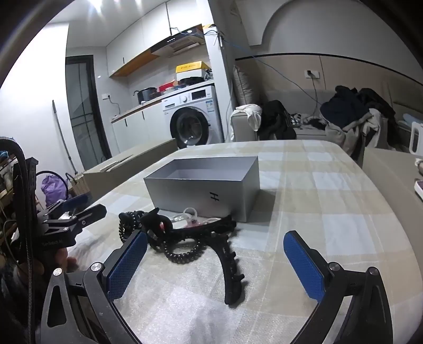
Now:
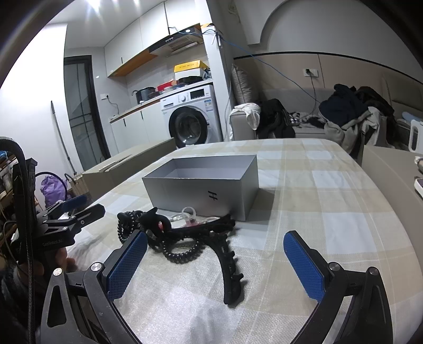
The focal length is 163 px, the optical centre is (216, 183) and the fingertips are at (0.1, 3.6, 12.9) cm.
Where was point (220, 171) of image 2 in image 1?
[221, 173]
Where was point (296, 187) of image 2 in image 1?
[296, 188]
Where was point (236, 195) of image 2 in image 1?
[237, 197]
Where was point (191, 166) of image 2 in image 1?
[192, 167]
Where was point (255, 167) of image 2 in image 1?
[256, 168]
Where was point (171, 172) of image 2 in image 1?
[172, 173]
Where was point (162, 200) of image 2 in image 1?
[164, 201]
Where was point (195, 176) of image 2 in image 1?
[196, 177]
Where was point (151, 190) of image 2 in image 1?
[152, 190]
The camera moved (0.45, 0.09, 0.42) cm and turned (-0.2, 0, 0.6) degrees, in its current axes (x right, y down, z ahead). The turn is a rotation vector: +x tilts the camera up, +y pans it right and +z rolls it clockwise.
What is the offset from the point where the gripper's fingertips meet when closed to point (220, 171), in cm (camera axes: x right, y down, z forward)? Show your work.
Same point in image 1: (221, 173)
Lens distortion: small
Corrected for the turn = (221, 173) rotated by (0.2, 0, -0.6) degrees = (221, 172)
Parallax in x = 221 − 220 = 1 px, too small to triangulate
Depth ≈ 31.6 cm
Right of the camera = (x − centre x) × depth / focal length = (220 − 216) × 31.6 / 163 = 0.8 cm
Down from the camera = (y − centre y) × depth / focal length = (171 − 183) × 31.6 / 163 = -2.3 cm
From the fingertips = (right, down, depth) − fingertips = (0.8, -2.3, 31.6) − (0.1, 3.6, 12.9) = (0.7, -5.9, 18.7) cm
Would the fingertips close on that exact spot? no
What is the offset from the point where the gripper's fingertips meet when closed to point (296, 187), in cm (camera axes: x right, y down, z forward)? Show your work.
Same point in image 1: (296, 188)
Lens distortion: small
Corrected for the turn = (296, 188) rotated by (0.2, 0, -0.6) degrees = (296, 187)
Parallax in x = 296 − 296 = 0 px, too small to triangulate
Depth ≈ 27.3 cm
Right of the camera ≈ 14.6 cm
Down from the camera ≈ 0.6 cm
From the fingertips = (right, down, depth) − fingertips = (14.6, 0.6, 27.3) − (0.1, 3.6, 12.9) = (14.5, -3.0, 14.4) cm
Would the fingertips close on that exact spot? no
